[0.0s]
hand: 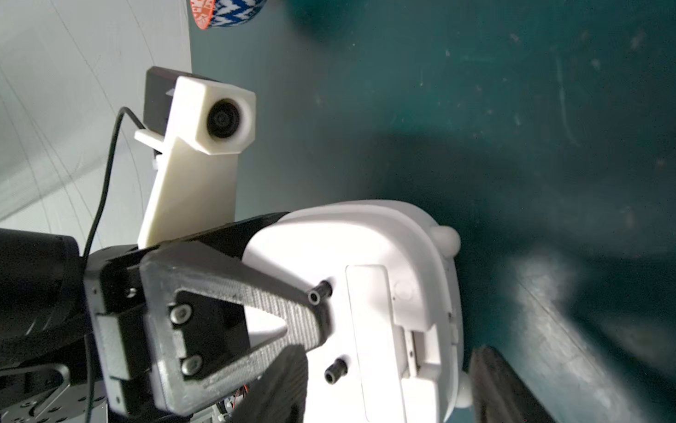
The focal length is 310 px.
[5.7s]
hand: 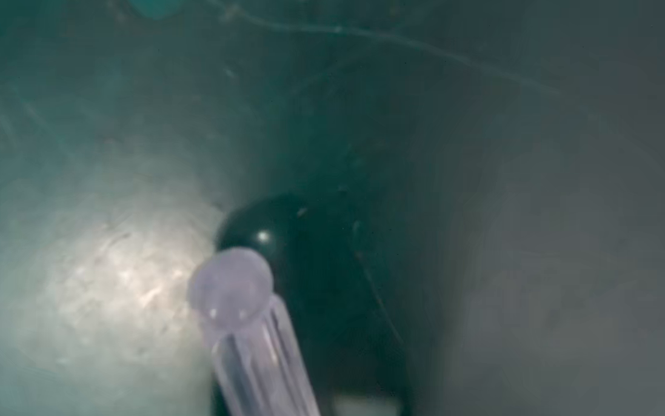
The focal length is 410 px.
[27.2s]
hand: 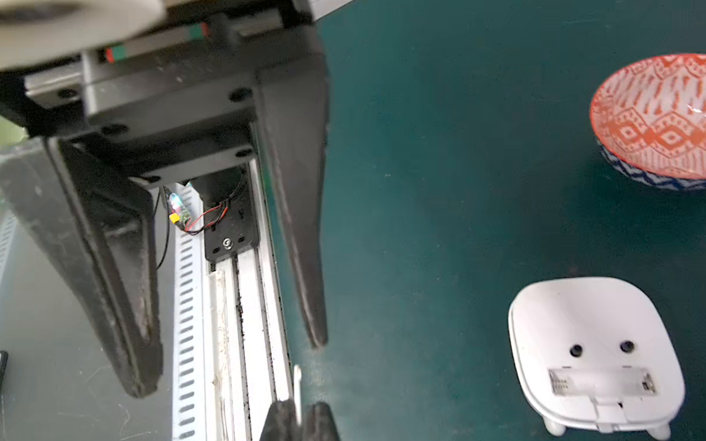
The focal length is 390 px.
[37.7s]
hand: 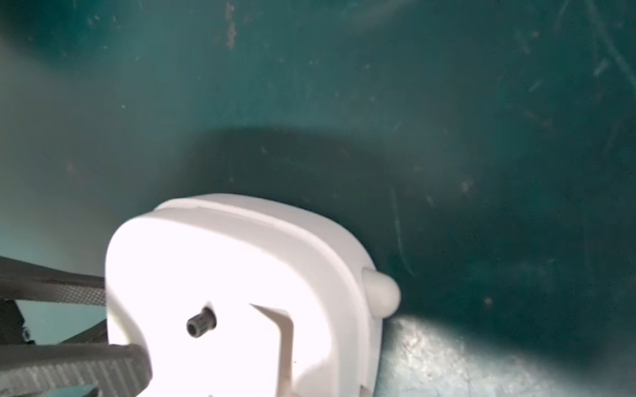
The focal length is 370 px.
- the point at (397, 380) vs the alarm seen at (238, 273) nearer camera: The alarm seen at (238, 273)
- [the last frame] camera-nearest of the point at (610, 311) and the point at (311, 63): The point at (610, 311)
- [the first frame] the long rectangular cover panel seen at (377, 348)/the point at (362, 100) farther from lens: The point at (362, 100)
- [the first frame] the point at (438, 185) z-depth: 13.8cm
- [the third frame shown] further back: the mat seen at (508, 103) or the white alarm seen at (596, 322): The mat
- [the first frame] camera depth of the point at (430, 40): 13.4cm
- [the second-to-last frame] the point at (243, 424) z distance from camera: 36.4cm
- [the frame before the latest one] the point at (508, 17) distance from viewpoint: 54.7cm
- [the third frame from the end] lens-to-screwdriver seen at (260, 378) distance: 8.6cm
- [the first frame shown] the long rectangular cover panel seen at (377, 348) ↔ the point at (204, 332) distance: 7.5cm
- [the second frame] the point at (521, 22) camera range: 7.3cm
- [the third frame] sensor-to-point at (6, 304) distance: 51.8cm
